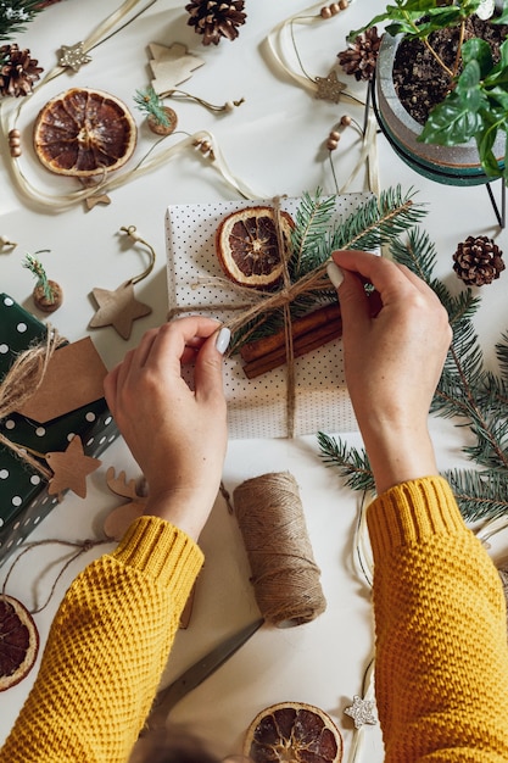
Prompt: Check whether the width of the spool of twine at x=279, y=550 is under 13 cm.
[A] No
[B] Yes
Response: [B]

Prompt: Please tell me the depth of the scissors as seen from the camera.
[A] 151.0 cm
[B] 102.3 cm
[C] 69.2 cm
[D] 46.9 cm
Response: [B]

Prompt: For a 3 cm opening, is the wooden star ornament at x=122, y=298 narrow enough?
[A] No
[B] Yes
Response: [A]

Prompt: the pine needle sprig at x=321, y=248 how wide
[A] 3.6 cm
[B] 7.7 cm
[C] 5.3 cm
Response: [B]

Prompt: What is the depth value of the spool of twine at x=279, y=550?
[A] 22.1 cm
[B] 100.6 cm
[C] 60.7 cm
[D] 36.7 cm
Response: [B]

